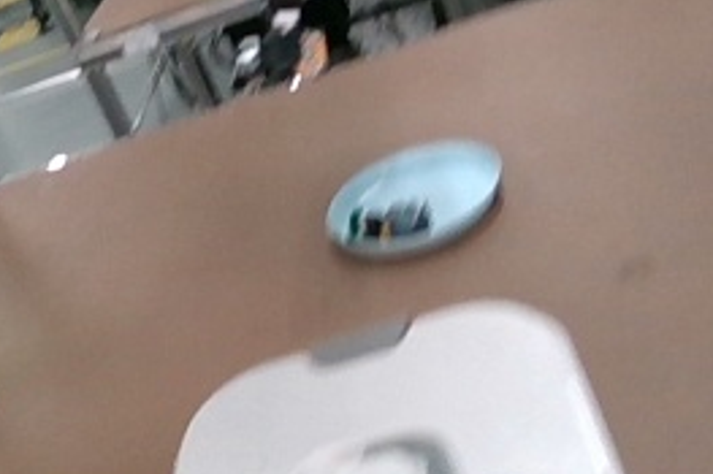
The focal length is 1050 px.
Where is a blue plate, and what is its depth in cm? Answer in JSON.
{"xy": [421, 199], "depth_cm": 107.0}
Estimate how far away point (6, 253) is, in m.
1.379
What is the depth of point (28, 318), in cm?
119.6
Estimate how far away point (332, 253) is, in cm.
107.1
